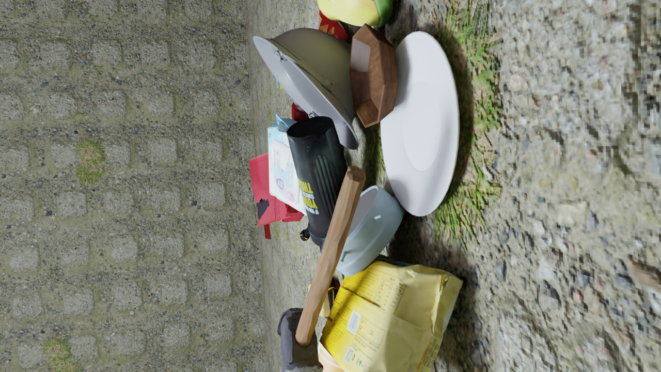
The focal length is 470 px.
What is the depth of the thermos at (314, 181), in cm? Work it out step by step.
Edge pixels: (305, 119), (322, 246)
Real span parallel to the image plane ≈ 20.0 cm
Apparent span = √((322 − 305)² + (246 − 119)²) = 128 px
Depth = focal length × real span / apparent span = 470 × 20.0 / 128 = 73.4 cm
